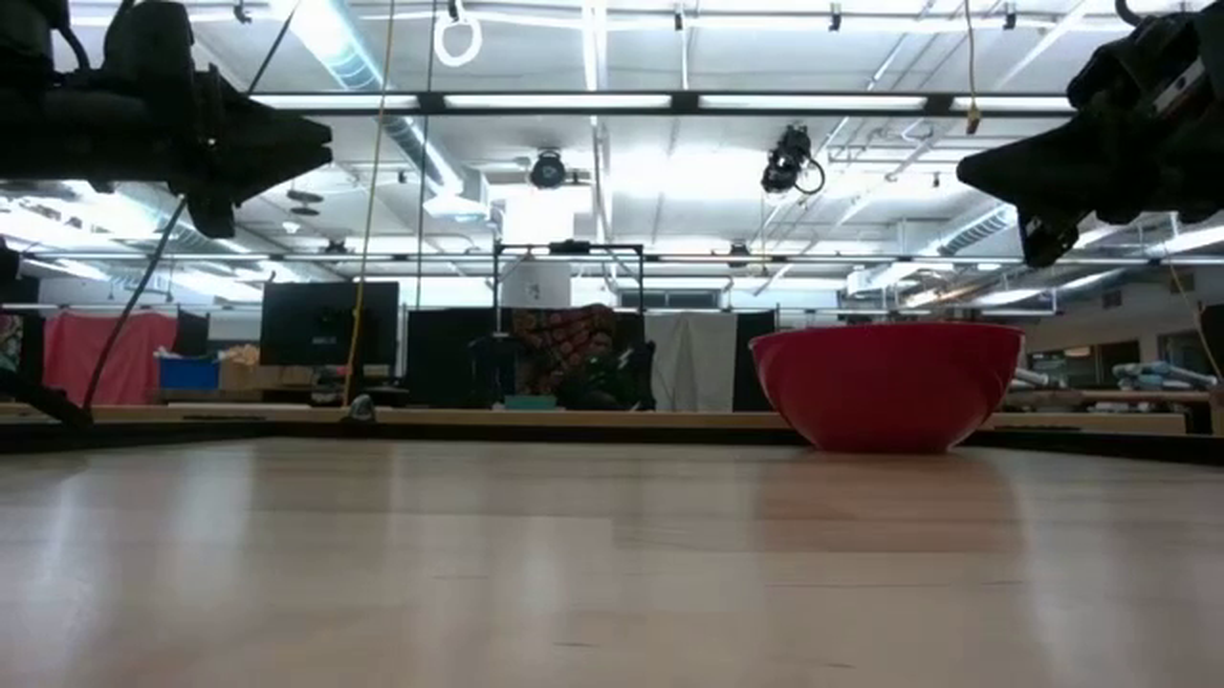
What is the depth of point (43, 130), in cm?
37.0
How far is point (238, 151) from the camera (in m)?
0.411
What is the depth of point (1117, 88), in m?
0.389
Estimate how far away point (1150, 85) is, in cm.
37.0
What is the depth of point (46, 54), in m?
0.393
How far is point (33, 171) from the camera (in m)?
0.381
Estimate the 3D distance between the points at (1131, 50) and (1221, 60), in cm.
9.7
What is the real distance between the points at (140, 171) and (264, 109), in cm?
8.6
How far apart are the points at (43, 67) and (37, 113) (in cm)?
5.9
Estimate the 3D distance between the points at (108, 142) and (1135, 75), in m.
0.625
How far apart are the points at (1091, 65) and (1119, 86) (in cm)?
2.6
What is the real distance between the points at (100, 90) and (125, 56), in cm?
2.9
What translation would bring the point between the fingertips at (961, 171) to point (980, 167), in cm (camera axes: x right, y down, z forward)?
0.6, 0.0, -1.0
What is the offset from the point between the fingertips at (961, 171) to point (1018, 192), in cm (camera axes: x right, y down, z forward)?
3.4, 1.4, -0.4
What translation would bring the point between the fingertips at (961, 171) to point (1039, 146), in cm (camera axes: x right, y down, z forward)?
3.6, -0.9, -2.0
